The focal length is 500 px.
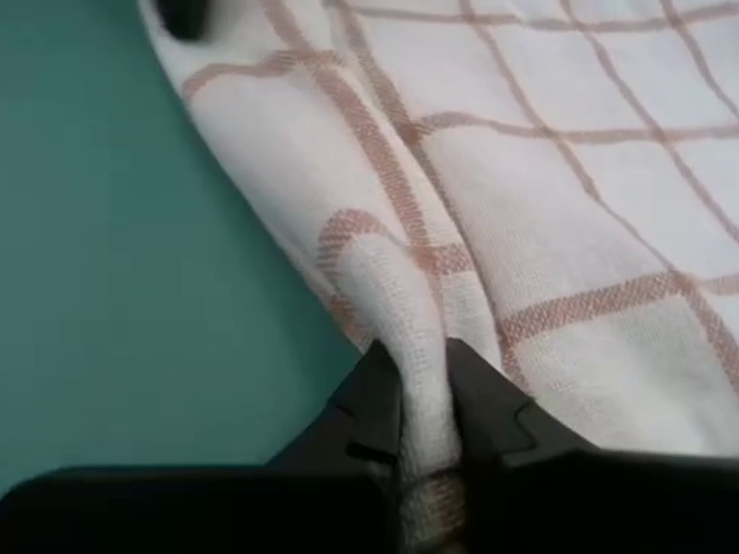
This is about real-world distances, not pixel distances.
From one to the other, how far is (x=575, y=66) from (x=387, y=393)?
0.151 m

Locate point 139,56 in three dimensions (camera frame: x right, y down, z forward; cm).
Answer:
(-6.7, -6.4, 14.3)

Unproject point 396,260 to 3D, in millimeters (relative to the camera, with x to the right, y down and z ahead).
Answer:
(5, -3, 102)

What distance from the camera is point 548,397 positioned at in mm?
117

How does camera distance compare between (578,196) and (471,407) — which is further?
(578,196)

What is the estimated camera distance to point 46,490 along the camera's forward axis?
34mm

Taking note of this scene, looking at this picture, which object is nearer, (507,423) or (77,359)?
(507,423)

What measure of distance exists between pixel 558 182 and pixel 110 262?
0.122 m

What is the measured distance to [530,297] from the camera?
0.409ft

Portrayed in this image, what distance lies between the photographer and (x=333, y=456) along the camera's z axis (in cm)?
6.0

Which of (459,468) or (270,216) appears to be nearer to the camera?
(459,468)

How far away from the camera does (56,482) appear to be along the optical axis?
0.034m

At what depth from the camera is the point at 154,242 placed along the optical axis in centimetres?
12.4

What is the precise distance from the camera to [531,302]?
0.408ft

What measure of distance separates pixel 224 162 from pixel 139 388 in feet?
0.192

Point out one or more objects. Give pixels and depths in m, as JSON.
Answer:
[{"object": "white red-checked cloth towel", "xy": [556, 200], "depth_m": 0.140}]

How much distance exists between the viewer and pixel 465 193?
13.4cm

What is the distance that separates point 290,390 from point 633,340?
8.7 cm
